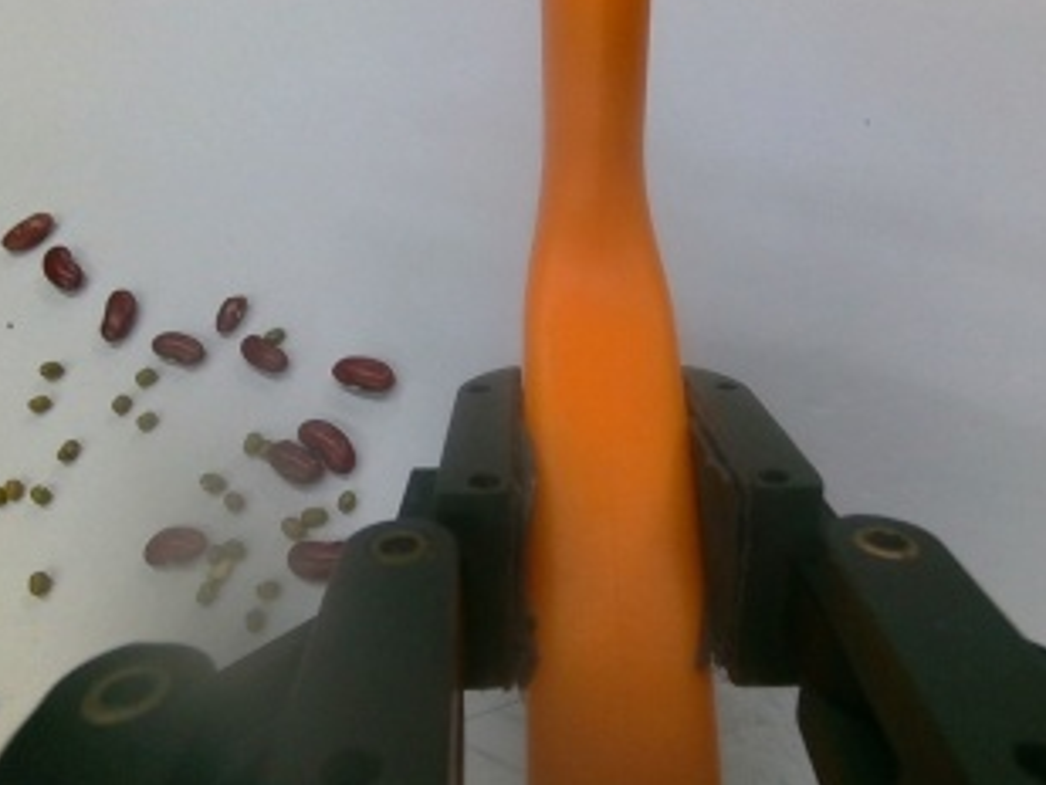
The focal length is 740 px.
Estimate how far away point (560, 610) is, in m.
0.080
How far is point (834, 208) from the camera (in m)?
0.199
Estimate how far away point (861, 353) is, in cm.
17.8
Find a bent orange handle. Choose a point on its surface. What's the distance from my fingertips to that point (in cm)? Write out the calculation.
Where the fingertips would meet: at (587, 440), depth ≈ 11.2 cm
Bent orange handle: at (617, 695), depth ≈ 7.6 cm
Ahead = object depth - fingertip depth = 7.6 - 11.2 = -3.6 cm
Right of the fingertips ≈ 0.0 cm
Down from the fingertips ≈ 2.4 cm
Straight-line distance = √(ahead² + right² + down²) = √((-3.6)² + 0.0² + 2.4²) = 4.3 cm
